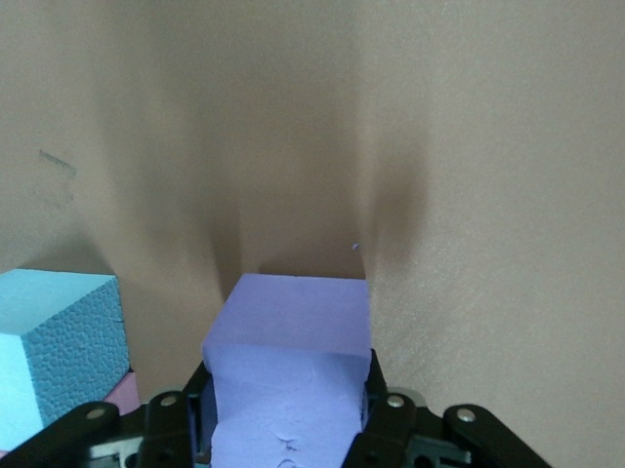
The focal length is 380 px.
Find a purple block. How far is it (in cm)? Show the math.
Pixel: (287, 343)
Endpoints: (210, 370), (367, 370)
Apparent size = 367 − 210 = 157 px
True size ≈ 5.4 cm
Distance from the camera = focal length × true size ÷ apparent size = 380 × 5.4 ÷ 157 = 13.1 cm
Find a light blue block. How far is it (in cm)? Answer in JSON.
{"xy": [63, 351], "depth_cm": 16.3}
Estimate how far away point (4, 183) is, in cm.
18.9
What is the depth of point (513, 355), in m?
0.18
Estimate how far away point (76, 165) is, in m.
0.18
